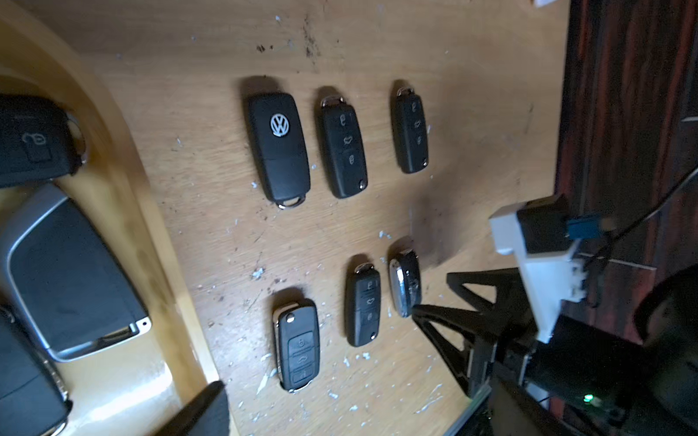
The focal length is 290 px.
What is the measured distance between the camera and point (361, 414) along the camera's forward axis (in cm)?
30.2

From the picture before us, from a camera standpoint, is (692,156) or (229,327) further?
(692,156)

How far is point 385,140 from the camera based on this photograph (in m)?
0.270

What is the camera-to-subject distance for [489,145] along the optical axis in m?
0.384

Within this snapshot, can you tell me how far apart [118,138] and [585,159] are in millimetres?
679

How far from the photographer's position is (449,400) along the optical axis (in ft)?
1.362

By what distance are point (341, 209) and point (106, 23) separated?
0.561ft

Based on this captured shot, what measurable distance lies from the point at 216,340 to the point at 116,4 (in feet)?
0.604

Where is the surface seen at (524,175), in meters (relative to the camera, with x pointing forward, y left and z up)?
(0.463, -0.280, 0.064)

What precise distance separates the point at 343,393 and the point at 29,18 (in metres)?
0.301

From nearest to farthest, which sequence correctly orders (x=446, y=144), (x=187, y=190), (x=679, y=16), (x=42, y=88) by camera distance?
(x=42, y=88) → (x=187, y=190) → (x=446, y=144) → (x=679, y=16)

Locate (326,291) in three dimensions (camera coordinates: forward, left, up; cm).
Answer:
(25.1, 1.8, -5.9)

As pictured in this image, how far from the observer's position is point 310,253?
0.772ft

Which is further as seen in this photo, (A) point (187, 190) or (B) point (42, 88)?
(A) point (187, 190)

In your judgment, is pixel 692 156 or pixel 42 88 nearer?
pixel 42 88

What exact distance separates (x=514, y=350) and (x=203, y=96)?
261mm

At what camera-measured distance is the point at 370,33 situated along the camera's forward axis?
0.243 metres

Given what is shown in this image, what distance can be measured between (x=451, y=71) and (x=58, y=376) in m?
0.375

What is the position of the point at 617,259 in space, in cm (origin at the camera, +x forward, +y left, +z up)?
(52.9, -49.9, -7.2)

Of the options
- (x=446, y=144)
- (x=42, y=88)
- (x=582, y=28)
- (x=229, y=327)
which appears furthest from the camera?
(x=582, y=28)

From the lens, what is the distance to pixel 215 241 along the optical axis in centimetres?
18.9

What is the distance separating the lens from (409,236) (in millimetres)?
310

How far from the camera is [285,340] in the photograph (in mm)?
213
